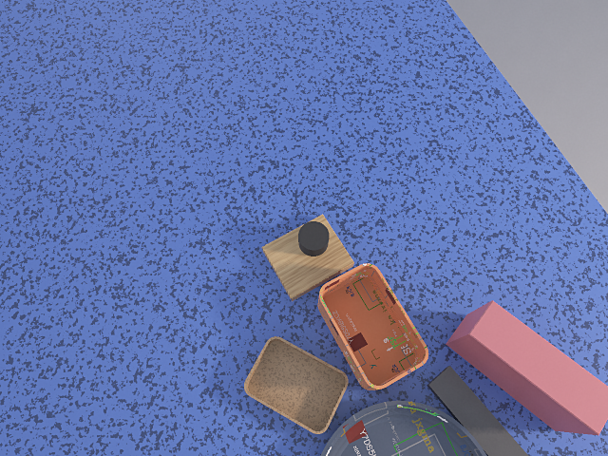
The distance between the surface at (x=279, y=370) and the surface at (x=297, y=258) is 108 millimeters.
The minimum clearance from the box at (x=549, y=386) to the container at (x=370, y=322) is 31 millimeters.
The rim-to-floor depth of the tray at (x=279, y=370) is 14 millimeters.
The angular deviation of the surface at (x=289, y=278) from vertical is 90 degrees.
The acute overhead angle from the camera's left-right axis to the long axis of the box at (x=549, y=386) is 40 degrees.
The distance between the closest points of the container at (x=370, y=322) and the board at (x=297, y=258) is 10 millimeters.
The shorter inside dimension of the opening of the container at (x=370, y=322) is 57 millimeters.
